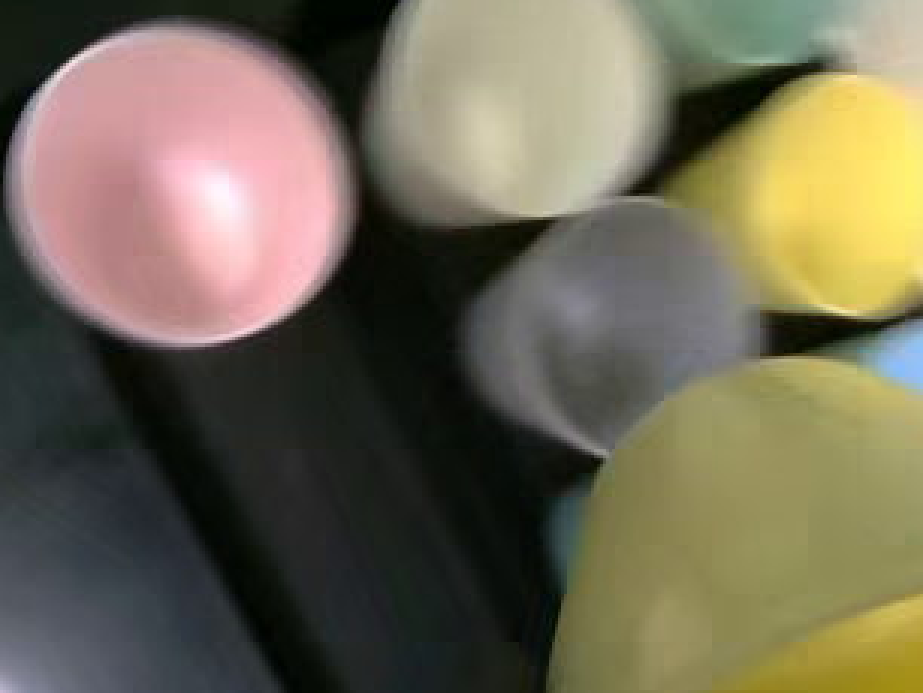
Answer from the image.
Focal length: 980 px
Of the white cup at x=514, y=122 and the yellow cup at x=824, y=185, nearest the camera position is the white cup.
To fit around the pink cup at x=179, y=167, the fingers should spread 81 millimeters.
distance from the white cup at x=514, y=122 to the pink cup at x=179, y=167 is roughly 94 millimeters
